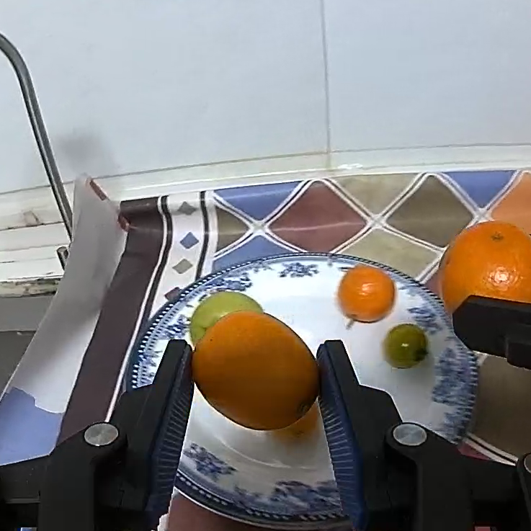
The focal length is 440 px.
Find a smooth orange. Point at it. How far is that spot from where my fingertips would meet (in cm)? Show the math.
Where the fingertips would meet: at (252, 355), depth ~ 13.1 cm
Smooth orange: at (365, 295), depth ~ 28.3 cm
Ahead = object depth - fingertip depth = 28.3 - 13.1 = 15.2 cm
Right of the fingertips ~ 7.4 cm
Down from the fingertips ~ 0.1 cm
Straight-line distance = sqrt(ahead**2 + right**2 + down**2) = sqrt(15.2**2 + 7.4**2 + 0.1**2) = 16.9 cm
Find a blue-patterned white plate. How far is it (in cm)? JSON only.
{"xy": [253, 476], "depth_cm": 20.6}
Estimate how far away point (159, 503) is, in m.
0.071
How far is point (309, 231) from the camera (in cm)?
40.2
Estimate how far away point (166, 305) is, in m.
0.318
